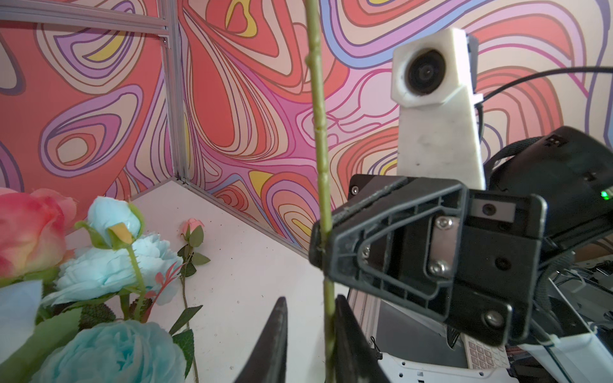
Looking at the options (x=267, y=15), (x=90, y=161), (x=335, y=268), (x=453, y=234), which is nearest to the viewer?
(x=335, y=268)

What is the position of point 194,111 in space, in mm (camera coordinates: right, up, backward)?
(-366, 228, -684)

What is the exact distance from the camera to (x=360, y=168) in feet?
1.766

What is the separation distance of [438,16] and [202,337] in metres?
0.734

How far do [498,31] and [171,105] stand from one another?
0.812 m

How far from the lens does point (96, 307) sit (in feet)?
0.501

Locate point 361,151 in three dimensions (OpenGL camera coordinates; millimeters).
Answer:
(128, 82, -517)

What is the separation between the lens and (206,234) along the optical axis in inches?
25.51

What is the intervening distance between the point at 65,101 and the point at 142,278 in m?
0.582

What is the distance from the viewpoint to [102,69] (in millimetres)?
505

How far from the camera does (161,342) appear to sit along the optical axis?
0.140 meters

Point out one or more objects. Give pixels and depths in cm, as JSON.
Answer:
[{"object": "small pink bud", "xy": [191, 228], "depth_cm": 59.9}]

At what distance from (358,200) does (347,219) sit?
0.015 m

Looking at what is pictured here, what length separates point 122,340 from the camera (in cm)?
13.1

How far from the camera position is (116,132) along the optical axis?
1.921 feet

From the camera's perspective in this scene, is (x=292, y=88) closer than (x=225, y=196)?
Yes

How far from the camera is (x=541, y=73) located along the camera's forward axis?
1.114 feet

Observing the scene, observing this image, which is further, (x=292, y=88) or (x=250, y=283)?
(x=250, y=283)
